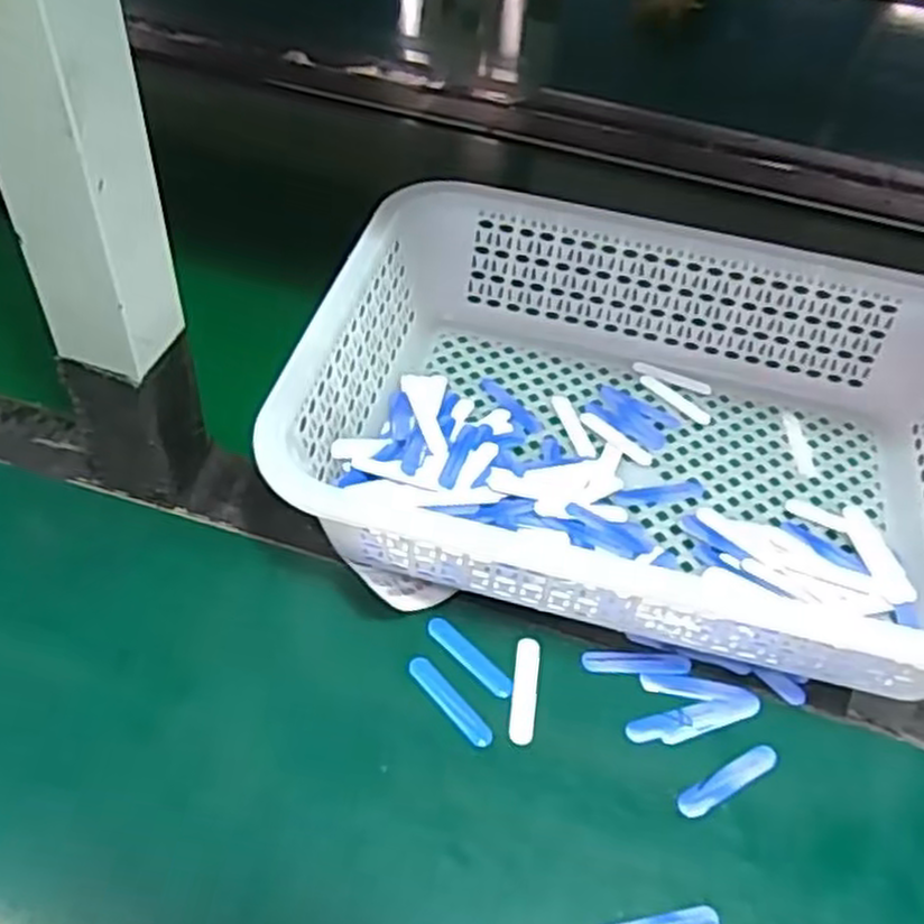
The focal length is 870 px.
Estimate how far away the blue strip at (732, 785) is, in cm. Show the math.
Edge pixels: (680, 812), (774, 750)
Real span ≈ 4.9 cm
Apparent span = √((774 − 680)² + (812 − 750)²) = 113 px
Distance = focal length × real span / apparent span = 870 × 4.9 / 113 = 37.7 cm
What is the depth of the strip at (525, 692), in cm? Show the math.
Edge pixels: (529, 637), (519, 746)
Real span ≈ 5.0 cm
Apparent span = √((529 − 519)² + (746 − 637)²) = 109 px
Distance = focal length × real span / apparent span = 870 × 5.0 / 109 = 39.9 cm
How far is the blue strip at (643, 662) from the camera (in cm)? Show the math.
Edge pixels: (580, 662), (691, 666)
Real span ≈ 5.2 cm
Apparent span = √((691 − 580)² + (666 − 662)²) = 111 px
Distance = focal length × real span / apparent span = 870 × 5.2 / 111 = 40.8 cm
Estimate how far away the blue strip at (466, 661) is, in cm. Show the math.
Edge pixels: (429, 621), (510, 695)
Real span ≈ 5.1 cm
Apparent span = √((510 − 429)² + (695 − 621)²) = 110 px
Distance = focal length × real span / apparent span = 870 × 5.1 / 110 = 40.3 cm
